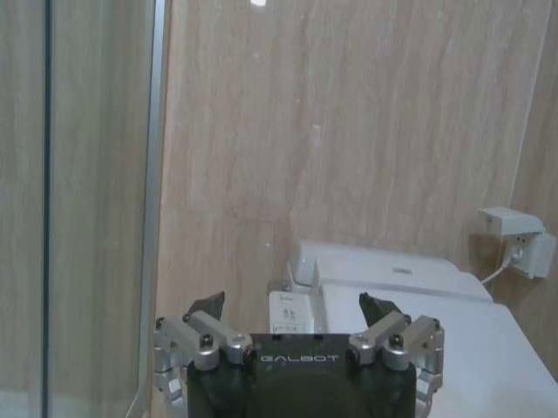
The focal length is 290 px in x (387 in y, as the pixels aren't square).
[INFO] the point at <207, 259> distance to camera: 79.3 cm
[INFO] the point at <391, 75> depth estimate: 77.6 cm
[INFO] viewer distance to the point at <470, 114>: 79.5 cm
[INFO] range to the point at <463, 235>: 85.2 cm
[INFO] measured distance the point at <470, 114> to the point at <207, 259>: 80.8 cm
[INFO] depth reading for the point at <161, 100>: 72.2 cm
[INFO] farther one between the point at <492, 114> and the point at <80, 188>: The point at <492, 114>
